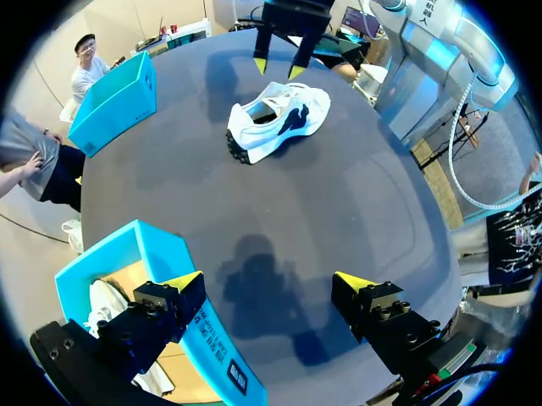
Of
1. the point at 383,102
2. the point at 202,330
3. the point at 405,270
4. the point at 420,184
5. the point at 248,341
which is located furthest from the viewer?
the point at 383,102

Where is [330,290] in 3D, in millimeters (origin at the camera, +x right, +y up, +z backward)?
(113, -155, -292)

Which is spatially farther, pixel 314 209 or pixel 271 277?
pixel 314 209

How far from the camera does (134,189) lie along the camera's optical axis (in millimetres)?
333

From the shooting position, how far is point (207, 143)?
1.235ft

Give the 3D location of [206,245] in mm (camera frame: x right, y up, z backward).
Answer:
(-116, -71, -307)

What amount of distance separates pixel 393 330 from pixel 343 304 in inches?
2.04

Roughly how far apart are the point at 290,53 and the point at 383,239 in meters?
0.774

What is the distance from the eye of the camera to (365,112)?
44.4 cm

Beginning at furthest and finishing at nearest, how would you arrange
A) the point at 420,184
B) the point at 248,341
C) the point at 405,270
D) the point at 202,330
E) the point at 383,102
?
the point at 383,102, the point at 420,184, the point at 405,270, the point at 248,341, the point at 202,330

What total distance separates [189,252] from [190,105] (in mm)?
402

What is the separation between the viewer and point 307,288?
29.2 cm

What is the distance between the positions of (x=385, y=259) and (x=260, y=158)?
1.129 feet

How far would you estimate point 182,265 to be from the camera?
247 mm

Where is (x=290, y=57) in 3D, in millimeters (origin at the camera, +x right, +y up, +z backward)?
(86, 603, -535)

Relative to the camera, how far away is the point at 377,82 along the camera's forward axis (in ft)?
3.653

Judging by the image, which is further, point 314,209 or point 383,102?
point 383,102

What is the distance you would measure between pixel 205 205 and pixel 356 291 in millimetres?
307

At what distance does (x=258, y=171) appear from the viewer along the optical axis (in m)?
0.358

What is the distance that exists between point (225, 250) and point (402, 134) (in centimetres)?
94.3

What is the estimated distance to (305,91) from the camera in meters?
0.339

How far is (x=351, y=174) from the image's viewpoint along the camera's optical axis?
14.54 inches

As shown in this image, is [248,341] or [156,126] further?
[156,126]
